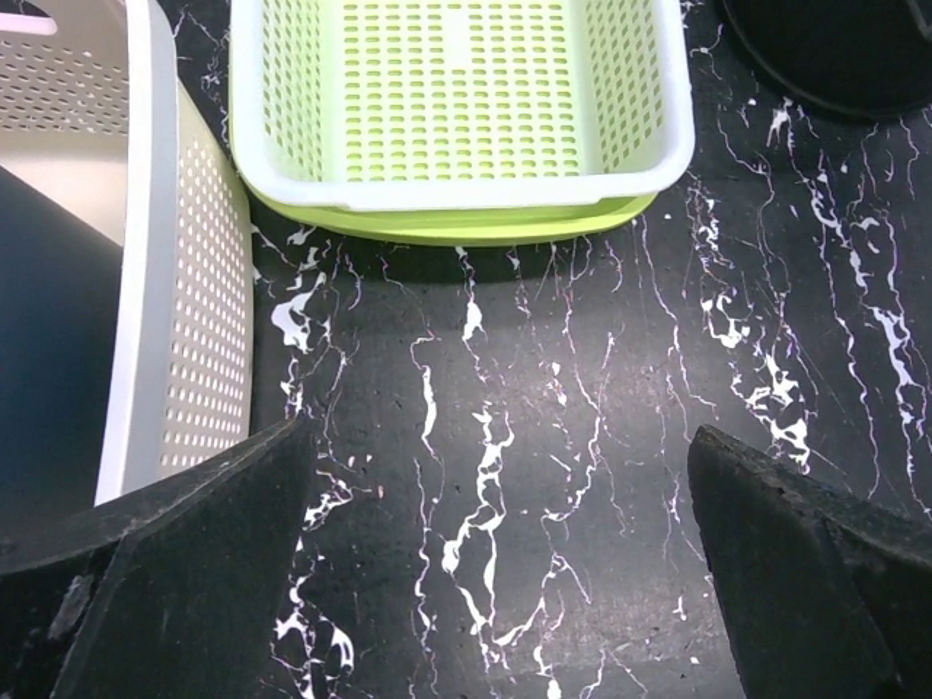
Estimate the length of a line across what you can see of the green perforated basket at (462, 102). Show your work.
Real span ≈ 26.5 cm
Edges: (230, 123), (692, 123)
Apparent span = 692 - 230 = 462 px
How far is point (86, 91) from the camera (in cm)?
36.4
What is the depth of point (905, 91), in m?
0.49
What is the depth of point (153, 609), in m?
0.08
